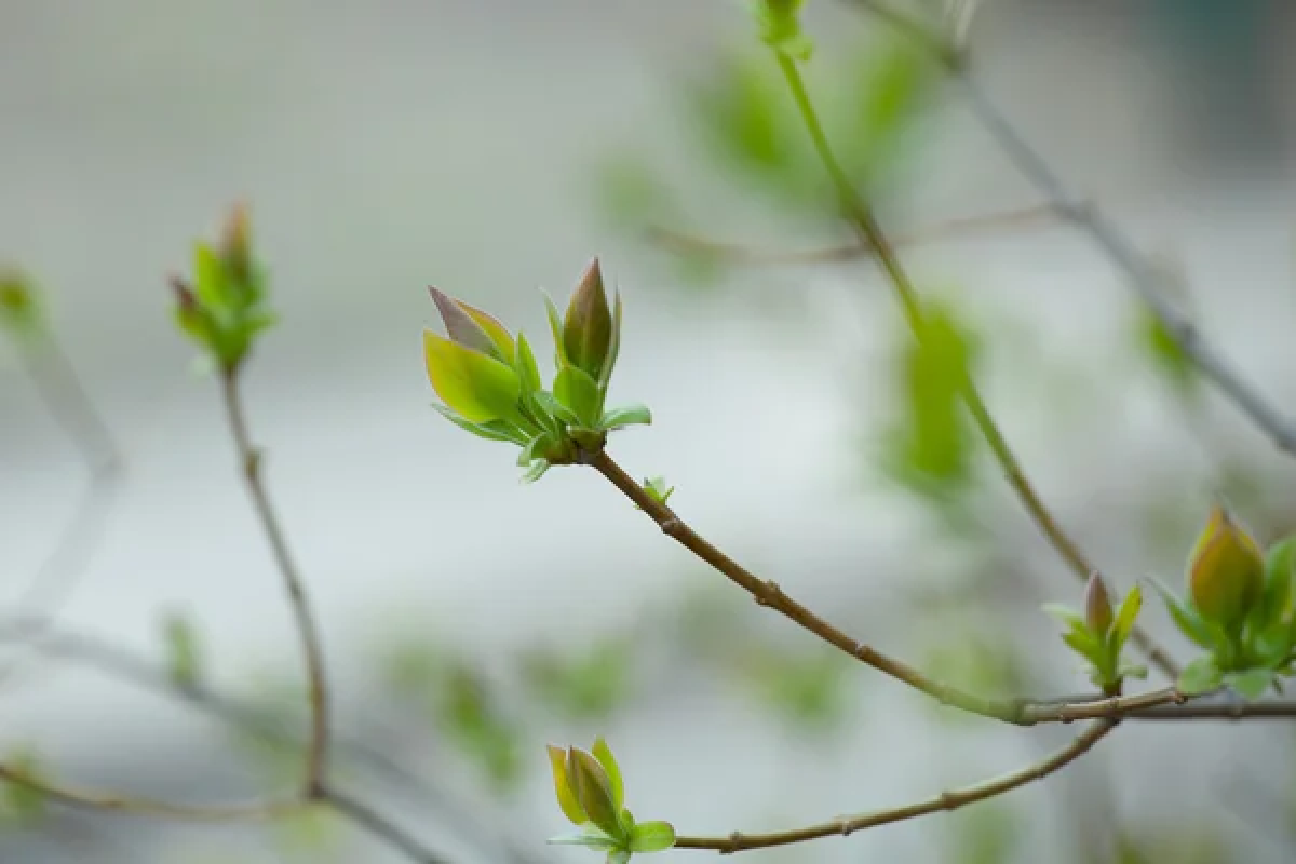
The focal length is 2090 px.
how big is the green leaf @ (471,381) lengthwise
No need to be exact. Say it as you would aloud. fourteen millimetres
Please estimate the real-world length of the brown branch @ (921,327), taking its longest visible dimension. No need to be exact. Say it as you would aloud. one hundred five millimetres
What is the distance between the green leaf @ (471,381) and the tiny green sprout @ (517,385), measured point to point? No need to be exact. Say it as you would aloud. five millimetres
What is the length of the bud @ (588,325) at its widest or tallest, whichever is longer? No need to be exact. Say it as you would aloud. thirteen millimetres
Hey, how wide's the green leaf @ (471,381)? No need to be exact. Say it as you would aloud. eight millimetres
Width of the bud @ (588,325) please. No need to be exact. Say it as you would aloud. six millimetres
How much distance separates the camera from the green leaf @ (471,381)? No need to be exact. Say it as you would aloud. two hundred fifty millimetres
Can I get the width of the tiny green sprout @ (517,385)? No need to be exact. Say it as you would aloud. twenty-eight millimetres
